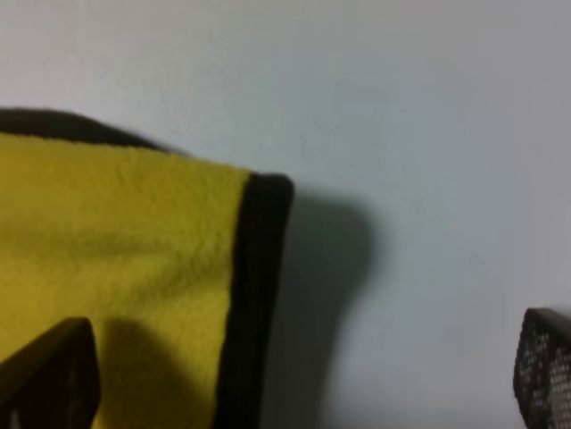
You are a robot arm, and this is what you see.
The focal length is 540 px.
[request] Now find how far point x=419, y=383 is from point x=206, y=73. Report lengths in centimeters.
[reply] Just about 9.0 cm.
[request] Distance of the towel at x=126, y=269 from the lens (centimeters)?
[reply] The towel at x=126, y=269 sits about 11.6 cm away.
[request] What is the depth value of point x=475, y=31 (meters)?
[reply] Somewhere near 0.130 m.
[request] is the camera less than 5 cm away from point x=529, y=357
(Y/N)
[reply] N
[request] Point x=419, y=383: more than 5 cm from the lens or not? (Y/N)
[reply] Y
